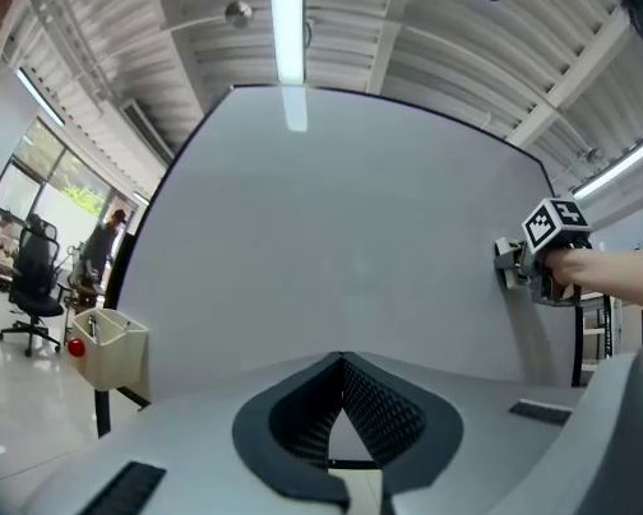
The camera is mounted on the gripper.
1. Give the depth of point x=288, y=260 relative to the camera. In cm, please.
around 32.3 centimeters
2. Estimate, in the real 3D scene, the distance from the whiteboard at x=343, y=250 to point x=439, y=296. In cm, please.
around 19.4 centimeters
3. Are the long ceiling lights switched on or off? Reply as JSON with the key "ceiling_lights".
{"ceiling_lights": "on"}
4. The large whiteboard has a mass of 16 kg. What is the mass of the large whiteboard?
16 kg
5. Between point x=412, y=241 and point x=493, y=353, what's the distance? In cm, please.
around 28.7 centimeters
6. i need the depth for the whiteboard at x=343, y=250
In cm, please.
around 32.8 centimeters
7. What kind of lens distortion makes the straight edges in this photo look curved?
Wide-angle (fisheye) distortion
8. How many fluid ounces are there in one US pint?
16 fluid ounces
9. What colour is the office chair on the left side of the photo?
Black
